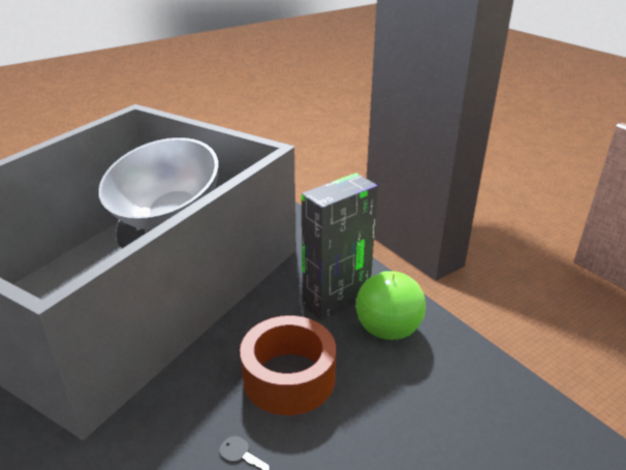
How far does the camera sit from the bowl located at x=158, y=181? approx. 83.1cm
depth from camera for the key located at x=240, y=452 approx. 56.8cm
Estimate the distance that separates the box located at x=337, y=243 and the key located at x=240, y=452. approx. 25.8cm
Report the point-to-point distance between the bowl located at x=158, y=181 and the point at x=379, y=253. approx. 158.3cm
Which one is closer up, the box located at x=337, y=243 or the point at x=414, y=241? the box located at x=337, y=243
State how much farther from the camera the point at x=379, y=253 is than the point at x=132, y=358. approx. 171.5cm
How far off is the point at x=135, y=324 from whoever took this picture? approx. 60.1cm
